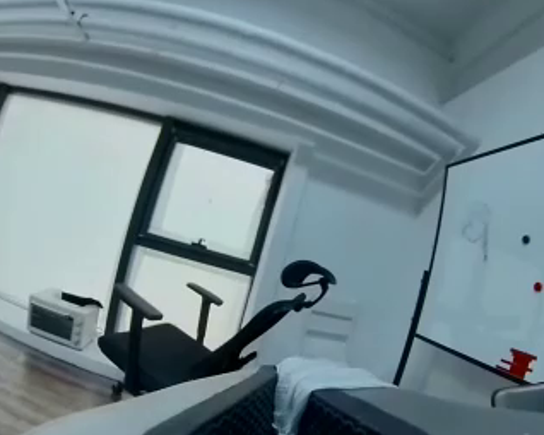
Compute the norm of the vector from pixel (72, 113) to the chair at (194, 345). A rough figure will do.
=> roughly 1.9 m
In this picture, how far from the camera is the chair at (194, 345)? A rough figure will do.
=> roughly 1.2 m
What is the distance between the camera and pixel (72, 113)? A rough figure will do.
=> roughly 1.7 m
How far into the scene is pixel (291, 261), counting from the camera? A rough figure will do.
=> roughly 1.6 m
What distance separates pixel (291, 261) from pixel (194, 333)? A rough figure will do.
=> roughly 0.9 m
